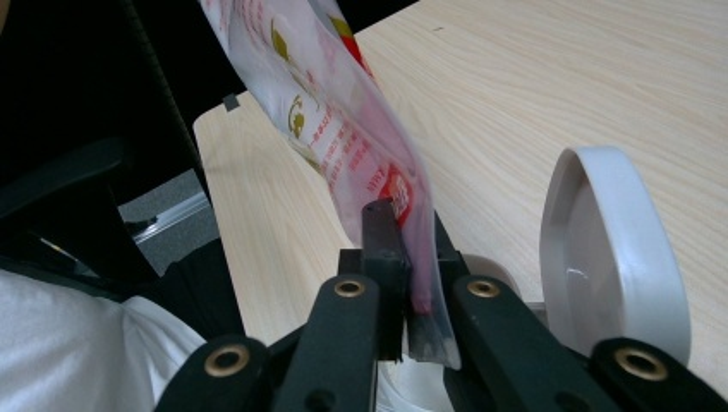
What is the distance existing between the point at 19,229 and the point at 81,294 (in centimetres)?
18.8

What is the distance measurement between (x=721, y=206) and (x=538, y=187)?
0.390 ft

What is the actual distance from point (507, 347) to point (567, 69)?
43.1 centimetres

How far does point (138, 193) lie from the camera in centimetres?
123.6

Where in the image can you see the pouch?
(327,103)

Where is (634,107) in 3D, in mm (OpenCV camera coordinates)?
(250, -91, 341)

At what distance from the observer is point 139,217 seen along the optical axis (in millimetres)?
1437

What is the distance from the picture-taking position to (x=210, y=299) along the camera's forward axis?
16.52 inches

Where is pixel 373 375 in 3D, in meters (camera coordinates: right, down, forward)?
(0.001, 0.024, 0.052)

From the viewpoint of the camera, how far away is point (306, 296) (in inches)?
12.32

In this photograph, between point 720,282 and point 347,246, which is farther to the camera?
point 347,246

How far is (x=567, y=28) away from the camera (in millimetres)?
448

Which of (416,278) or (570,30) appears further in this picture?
(570,30)

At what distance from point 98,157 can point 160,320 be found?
0.725 ft

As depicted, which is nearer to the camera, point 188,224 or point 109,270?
point 109,270

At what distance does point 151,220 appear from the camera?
1.395m

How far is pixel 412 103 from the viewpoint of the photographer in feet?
1.438

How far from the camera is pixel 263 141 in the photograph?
1.562 ft
